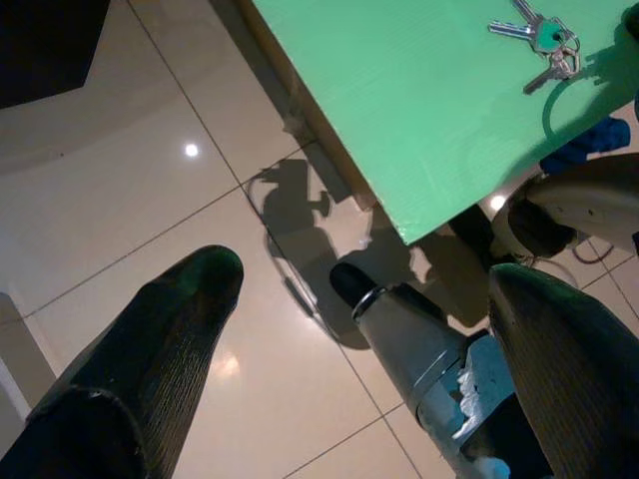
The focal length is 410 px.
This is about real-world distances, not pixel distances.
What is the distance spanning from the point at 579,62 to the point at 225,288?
0.294 meters

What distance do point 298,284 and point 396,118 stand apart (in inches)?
21.24

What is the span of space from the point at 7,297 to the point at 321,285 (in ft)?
1.918

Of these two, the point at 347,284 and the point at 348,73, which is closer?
the point at 348,73

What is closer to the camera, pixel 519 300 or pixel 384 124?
pixel 519 300

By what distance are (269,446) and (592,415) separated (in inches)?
31.39

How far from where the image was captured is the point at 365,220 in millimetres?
779

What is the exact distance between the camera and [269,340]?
2.502 ft

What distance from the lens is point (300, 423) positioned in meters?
0.764

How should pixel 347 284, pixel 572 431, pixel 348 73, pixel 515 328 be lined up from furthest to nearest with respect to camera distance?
pixel 347 284
pixel 348 73
pixel 515 328
pixel 572 431

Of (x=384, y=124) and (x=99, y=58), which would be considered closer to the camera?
(x=384, y=124)

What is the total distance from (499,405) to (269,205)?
0.606m

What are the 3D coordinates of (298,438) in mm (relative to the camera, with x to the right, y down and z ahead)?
(-50, 366, 763)

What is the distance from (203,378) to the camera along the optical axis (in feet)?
0.281

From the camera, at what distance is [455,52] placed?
0.266m

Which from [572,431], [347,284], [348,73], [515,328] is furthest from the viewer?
[347,284]

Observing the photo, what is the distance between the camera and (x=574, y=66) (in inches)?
10.72

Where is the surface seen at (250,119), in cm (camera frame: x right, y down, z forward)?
(-14.3, -23.7, 78.3)

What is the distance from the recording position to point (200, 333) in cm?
8.0

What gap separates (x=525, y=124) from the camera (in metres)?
0.271

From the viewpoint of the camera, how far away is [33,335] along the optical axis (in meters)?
0.764

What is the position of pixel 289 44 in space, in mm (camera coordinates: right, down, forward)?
(-24, -131, 268)

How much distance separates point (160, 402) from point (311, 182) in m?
0.727
